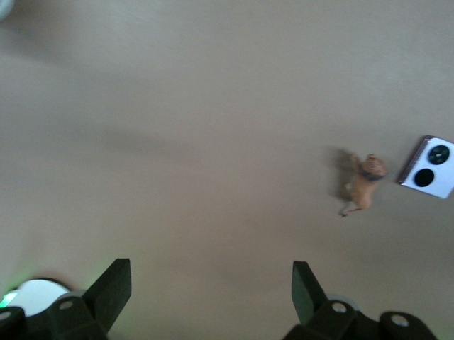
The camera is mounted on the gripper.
[request] If someone wants to set a spoon beside the phone at 427,166 on the same side as the gripper, which side, right or left, in the camera's view should they use?
[reply] Left
[request] If the photo were mistakenly rotated 180 degrees and then flipped top-to-bottom, which side of centre would the phone at 427,166 be on, right or left?
[reply] Left
